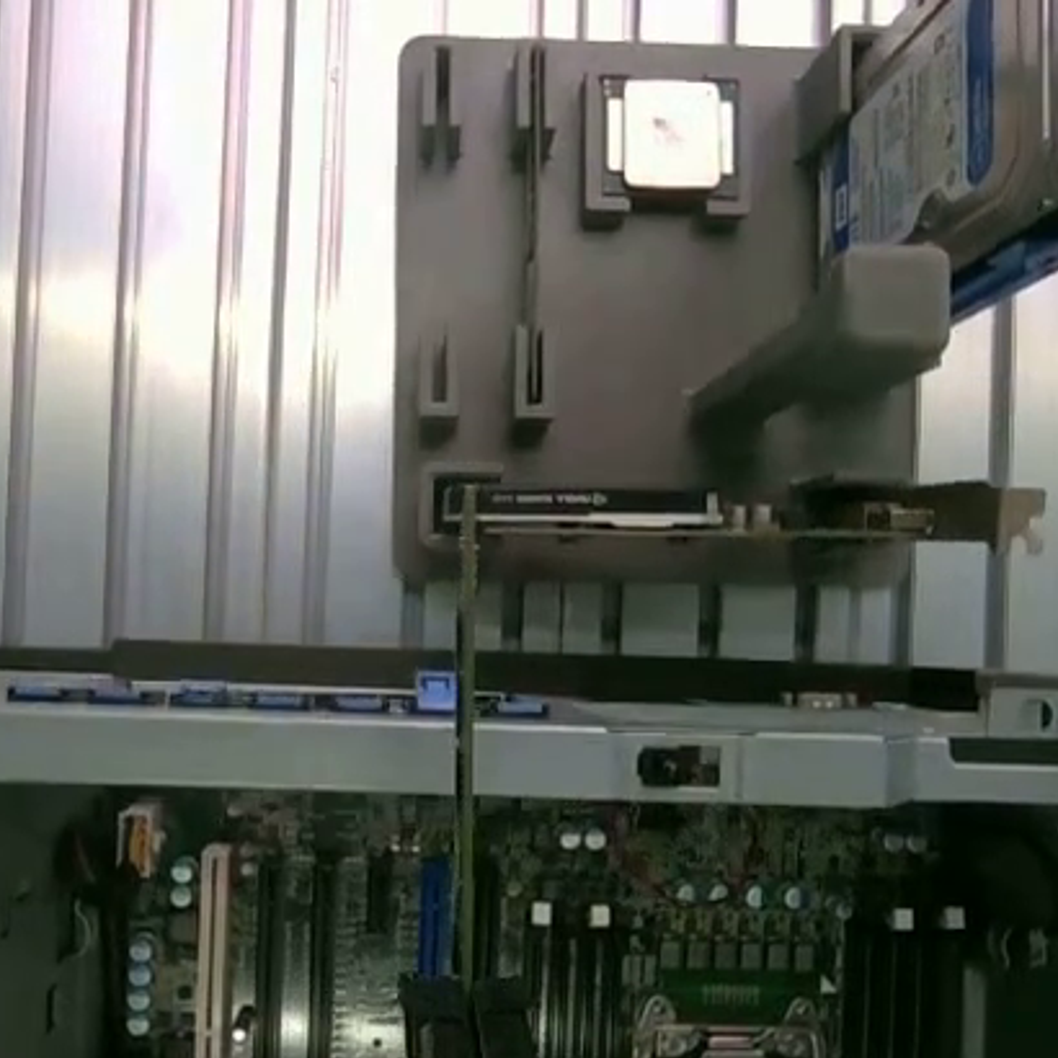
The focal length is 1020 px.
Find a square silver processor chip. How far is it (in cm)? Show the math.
Position in the image: (679, 122)
Edges: (620, 135), (731, 135)
Size in pixels = 731 - 620 = 111 px
Actual size: about 4.4 cm
Distance = focal length * actual size / size in pixels = 1020 * 4.4 / 111 = 40.4 cm
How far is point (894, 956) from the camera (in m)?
0.388
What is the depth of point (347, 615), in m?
0.404
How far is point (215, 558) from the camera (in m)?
0.403
